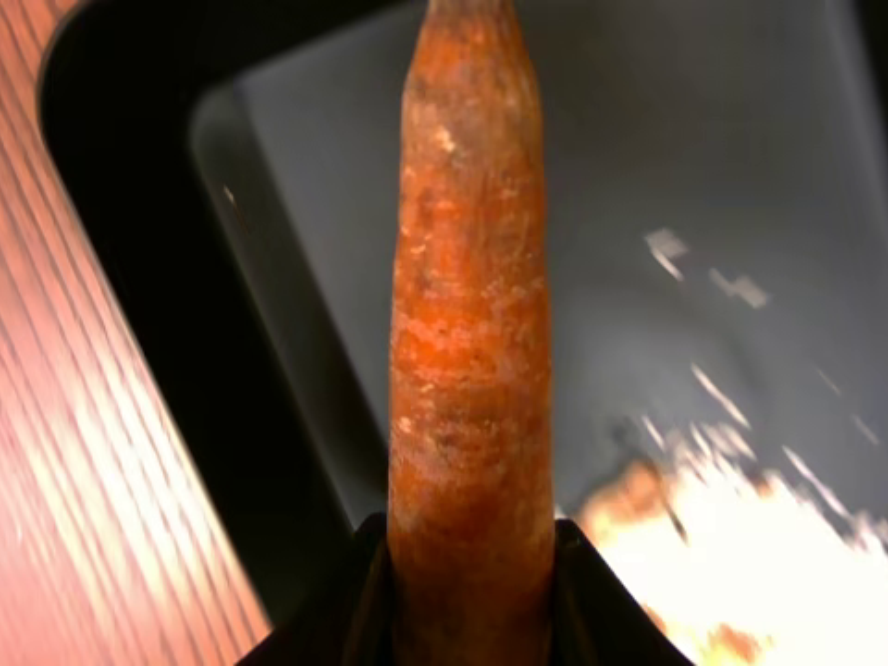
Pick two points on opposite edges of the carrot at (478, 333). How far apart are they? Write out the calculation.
Actual span ≈ 2.0 cm
Opposite edges: (393, 333), (548, 333)
Span in pixels = 548 - 393 = 155 px
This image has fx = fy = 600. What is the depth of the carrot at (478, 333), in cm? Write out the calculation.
Depth = focal length · actual span / span in pixels = 600 · 2.0 / 155 = 7.7 cm
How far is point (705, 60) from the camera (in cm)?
14.6
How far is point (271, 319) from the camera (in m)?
0.164
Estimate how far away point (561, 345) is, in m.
0.160
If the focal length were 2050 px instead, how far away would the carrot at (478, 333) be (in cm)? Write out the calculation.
Depth = focal length · actual span / span in pixels = 2050 · 2.0 / 155 = 26.5 cm
